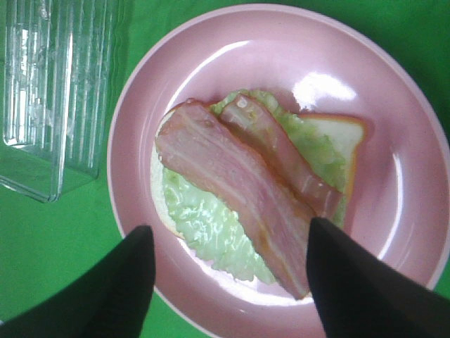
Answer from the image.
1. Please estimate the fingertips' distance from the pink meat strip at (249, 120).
around 8.8 centimetres
